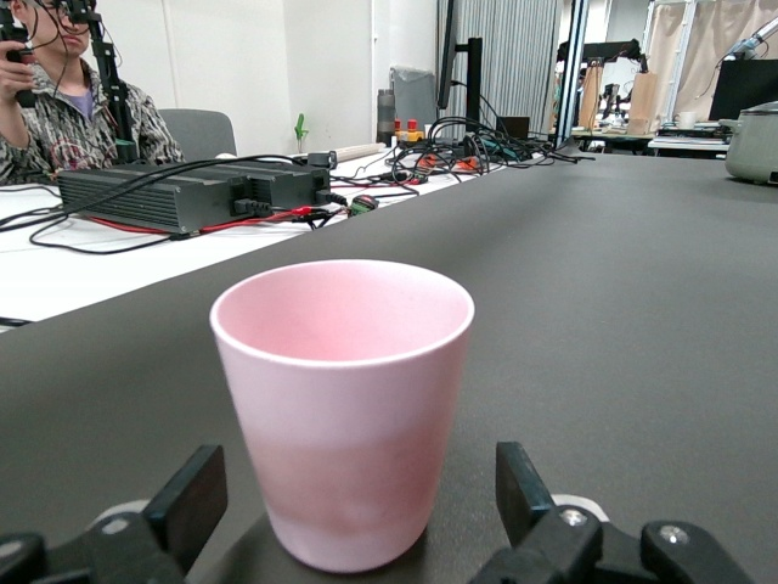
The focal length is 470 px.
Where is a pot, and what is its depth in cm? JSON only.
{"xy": [751, 155], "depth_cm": 94.8}
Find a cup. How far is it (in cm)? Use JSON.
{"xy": [342, 352], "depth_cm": 17.6}
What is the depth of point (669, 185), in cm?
93.2
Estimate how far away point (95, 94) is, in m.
1.375
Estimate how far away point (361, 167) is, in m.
1.175
